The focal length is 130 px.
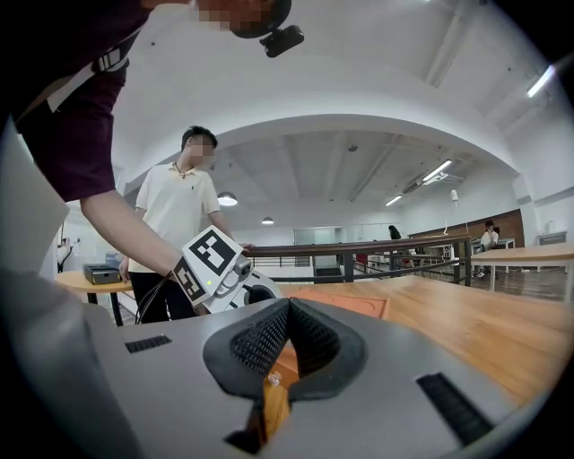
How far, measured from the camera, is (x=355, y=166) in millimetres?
4044

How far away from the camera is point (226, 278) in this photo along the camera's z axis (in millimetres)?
170

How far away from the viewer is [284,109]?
1.190m

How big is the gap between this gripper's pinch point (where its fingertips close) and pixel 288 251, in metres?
0.942

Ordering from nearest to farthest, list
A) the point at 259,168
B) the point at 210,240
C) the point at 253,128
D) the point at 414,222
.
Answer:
the point at 210,240 < the point at 253,128 < the point at 259,168 < the point at 414,222

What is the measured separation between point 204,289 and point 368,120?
181.9 centimetres

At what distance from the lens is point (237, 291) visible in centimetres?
18.3

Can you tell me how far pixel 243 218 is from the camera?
6.586 meters

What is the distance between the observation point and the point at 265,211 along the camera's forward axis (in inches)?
255.92

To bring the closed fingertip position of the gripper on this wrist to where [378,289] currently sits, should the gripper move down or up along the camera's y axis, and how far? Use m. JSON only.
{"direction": "down", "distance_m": 0.268}

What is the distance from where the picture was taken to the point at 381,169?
3.905 metres

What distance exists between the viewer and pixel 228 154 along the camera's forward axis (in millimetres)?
3301

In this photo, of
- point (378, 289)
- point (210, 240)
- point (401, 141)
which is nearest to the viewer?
point (210, 240)

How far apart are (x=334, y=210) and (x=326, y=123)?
5.234 metres

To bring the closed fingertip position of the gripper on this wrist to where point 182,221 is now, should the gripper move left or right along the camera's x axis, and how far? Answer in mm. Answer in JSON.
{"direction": "left", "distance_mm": 674}

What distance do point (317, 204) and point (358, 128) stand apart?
5.043 m

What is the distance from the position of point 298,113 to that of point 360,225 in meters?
6.003

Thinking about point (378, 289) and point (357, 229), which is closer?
point (378, 289)

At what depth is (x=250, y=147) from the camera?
3.142m

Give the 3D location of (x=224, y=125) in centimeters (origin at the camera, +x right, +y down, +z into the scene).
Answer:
(-75.4, -119.6, 129.4)

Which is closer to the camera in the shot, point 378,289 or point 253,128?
point 378,289

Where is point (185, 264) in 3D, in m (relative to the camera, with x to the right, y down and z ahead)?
(-0.126, 0.046, 0.139)

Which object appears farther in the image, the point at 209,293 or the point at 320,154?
the point at 320,154

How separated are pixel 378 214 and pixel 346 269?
6.444 meters

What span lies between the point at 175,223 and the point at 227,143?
4.096 ft

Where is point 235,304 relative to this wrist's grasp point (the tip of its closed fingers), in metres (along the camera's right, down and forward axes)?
(-0.069, 0.057, 0.064)

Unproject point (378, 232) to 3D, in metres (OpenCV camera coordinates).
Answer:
(4.321, 0.266, 5.859)
